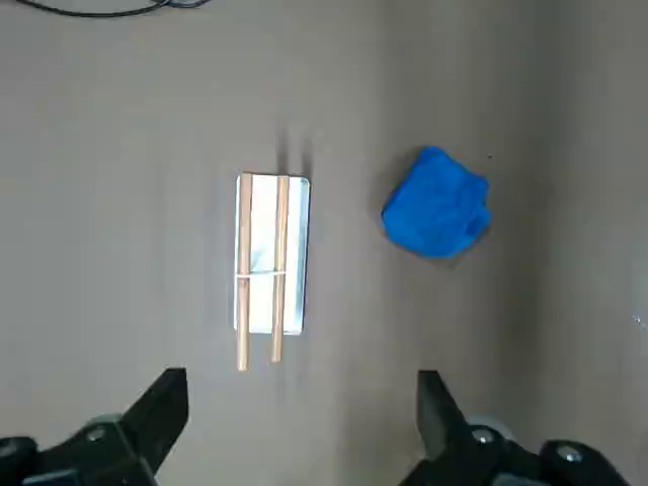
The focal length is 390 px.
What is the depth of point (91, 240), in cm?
59.7
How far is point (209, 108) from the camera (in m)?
0.567
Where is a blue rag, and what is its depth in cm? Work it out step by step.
Position in the image: (435, 215)
Opposite edges: (413, 250), (466, 169)
Apparent size = √((466 − 413)² + (250 − 169)²) = 97 px
Actual size ≈ 14.0 cm
Distance from the camera = focal length × actual size / apparent size = 390 × 14.0 / 97 = 56.3 cm
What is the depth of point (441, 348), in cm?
61.4
